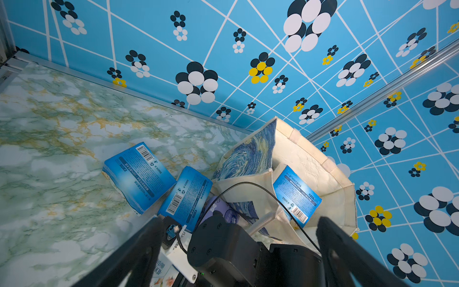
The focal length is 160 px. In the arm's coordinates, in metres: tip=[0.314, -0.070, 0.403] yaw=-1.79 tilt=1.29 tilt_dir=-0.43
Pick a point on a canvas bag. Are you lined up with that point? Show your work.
Canvas bag: pixel (271, 144)
Spot straight below the gripper: (121, 274)
Gap right in the image ≈ 0.171 m
Gap up in the image ≈ 0.211 m
Image right, in the arm's axes = (cos(yaw), sin(yaw)) = (cos(-1.79), sin(-1.79)) = (-0.217, -0.976)
Image up, in the arm's axes = (-sin(yaw), cos(yaw)) = (0.976, -0.217)
Move = gap right · image right + gap up · image up = 0.171 · (-0.217, -0.976) + 0.211 · (0.976, -0.217) = (0.169, -0.213) m
Goal = tip + move = (0.314, -0.070) + (0.169, -0.213) = (0.483, -0.283) m
Length of the move = √(0.169² + (-0.213)²) = 0.272 m
Lined up (within 0.02 m)? 0.272 ≥ 0.02, so no
